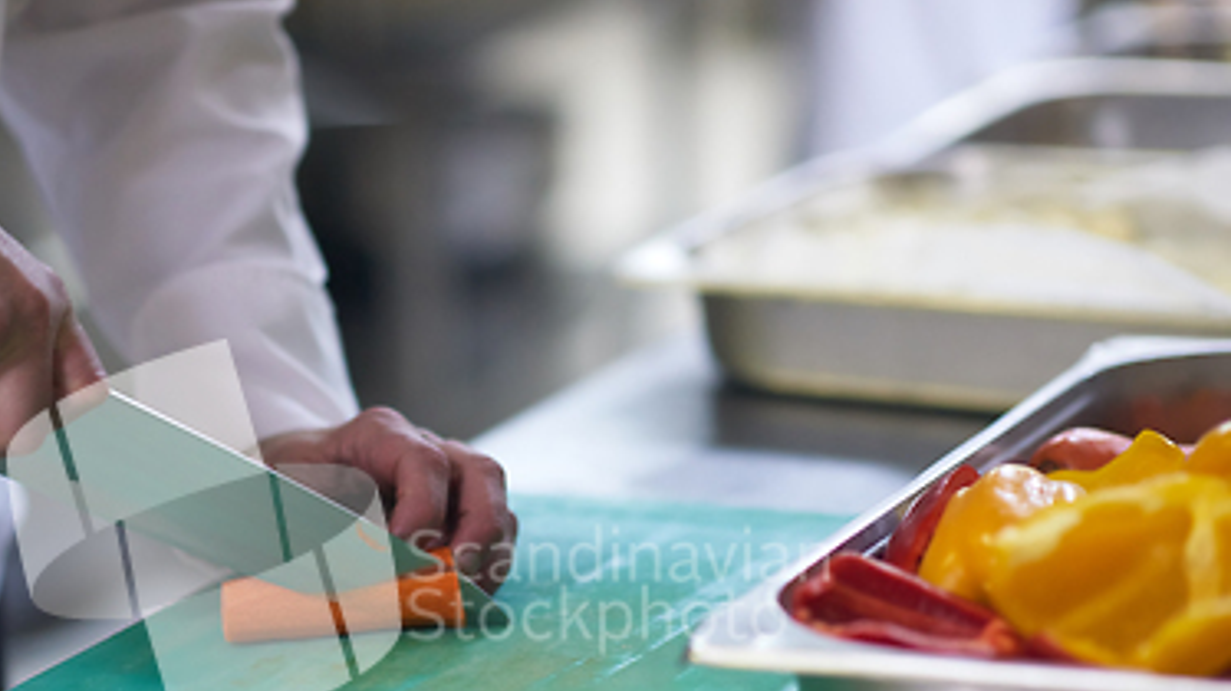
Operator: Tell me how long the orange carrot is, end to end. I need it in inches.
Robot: 3.8 inches
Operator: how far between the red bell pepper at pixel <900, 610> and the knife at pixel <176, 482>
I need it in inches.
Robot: 11.4 inches
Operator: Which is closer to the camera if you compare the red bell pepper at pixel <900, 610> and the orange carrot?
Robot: the red bell pepper
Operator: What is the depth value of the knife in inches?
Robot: 39.0 inches
